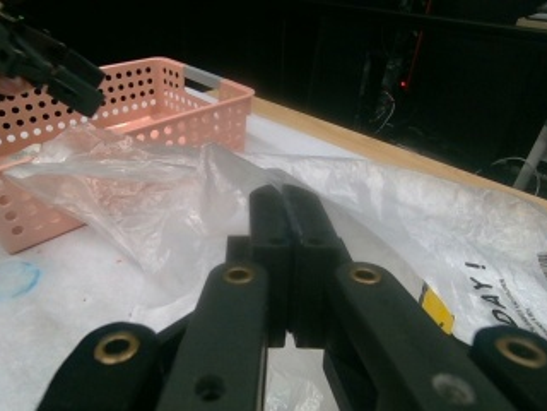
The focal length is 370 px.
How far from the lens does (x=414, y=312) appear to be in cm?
6.3

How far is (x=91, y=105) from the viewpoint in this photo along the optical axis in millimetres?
288

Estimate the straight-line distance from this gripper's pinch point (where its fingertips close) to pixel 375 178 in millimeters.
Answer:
276

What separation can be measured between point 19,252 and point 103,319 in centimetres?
11.6

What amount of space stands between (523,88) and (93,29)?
146.2 cm

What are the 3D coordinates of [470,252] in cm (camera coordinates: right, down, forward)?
(16.4, 3.9, 31.8)

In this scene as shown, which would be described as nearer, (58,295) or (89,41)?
(58,295)

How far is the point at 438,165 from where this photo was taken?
487 millimetres

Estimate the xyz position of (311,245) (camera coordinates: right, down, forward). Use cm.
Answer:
(0.8, 0.9, 8.1)

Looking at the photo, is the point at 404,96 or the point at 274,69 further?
the point at 404,96

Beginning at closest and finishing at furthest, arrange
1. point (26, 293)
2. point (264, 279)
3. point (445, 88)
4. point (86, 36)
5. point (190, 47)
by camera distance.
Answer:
point (264, 279)
point (26, 293)
point (86, 36)
point (190, 47)
point (445, 88)

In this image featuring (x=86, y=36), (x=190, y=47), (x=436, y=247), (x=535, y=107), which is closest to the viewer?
(x=436, y=247)

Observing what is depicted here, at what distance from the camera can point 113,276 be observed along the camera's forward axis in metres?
0.285

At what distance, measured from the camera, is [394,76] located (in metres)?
1.804

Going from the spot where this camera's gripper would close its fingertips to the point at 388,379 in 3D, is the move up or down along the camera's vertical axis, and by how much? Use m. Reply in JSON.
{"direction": "down", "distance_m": 0.018}

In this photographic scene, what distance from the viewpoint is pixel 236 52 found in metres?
1.345

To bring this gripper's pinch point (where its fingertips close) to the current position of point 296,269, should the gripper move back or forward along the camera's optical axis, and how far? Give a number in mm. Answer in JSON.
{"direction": "back", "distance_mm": 31}

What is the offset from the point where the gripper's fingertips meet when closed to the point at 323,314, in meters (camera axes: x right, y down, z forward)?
(0.009, 0.017, -0.032)

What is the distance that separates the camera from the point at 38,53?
26.7 centimetres

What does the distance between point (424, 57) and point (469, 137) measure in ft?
1.351

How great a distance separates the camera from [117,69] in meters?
0.481

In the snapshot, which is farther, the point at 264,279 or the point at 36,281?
the point at 36,281

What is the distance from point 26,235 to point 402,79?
5.983 feet

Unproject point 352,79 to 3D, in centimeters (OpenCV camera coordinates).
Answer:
(31.9, -50.9, 152.3)

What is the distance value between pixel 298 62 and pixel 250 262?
1401 mm

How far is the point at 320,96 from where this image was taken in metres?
1.435

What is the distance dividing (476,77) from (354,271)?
5.708 feet
